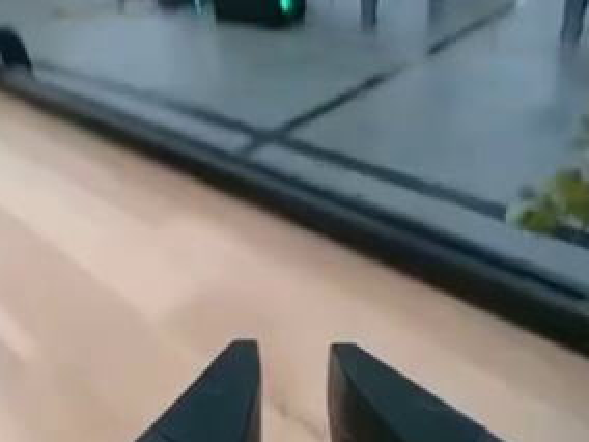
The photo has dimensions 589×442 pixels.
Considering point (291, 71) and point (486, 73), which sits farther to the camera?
point (291, 71)

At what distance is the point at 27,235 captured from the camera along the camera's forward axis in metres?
0.398

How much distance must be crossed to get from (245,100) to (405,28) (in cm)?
107.9

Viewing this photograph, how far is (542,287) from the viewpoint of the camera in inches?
11.74

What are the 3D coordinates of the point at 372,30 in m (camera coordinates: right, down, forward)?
(0.398, -1.010, 3.716)

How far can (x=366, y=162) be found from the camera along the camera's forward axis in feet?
8.049

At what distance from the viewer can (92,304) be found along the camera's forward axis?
0.334 m

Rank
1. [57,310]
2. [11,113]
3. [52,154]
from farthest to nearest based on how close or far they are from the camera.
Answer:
[11,113], [52,154], [57,310]

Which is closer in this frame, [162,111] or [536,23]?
[162,111]

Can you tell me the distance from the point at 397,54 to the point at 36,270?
3.181 meters

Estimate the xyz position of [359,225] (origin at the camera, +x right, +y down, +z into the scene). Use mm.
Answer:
(33, 3, 357)

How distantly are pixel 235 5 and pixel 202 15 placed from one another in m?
0.381

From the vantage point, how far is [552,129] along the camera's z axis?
100.34 inches

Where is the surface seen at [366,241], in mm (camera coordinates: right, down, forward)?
(36, 11, 356)

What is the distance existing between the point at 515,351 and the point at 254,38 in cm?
378.4

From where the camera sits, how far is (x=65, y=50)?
4269 millimetres

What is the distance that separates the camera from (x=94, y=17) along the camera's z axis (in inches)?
190.87

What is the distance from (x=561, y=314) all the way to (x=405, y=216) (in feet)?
0.326

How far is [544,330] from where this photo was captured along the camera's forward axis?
0.293 metres

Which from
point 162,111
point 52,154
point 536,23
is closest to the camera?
point 52,154

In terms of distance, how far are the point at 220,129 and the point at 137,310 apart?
2610 mm

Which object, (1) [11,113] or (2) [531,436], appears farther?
(1) [11,113]

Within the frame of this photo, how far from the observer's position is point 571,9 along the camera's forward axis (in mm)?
3166
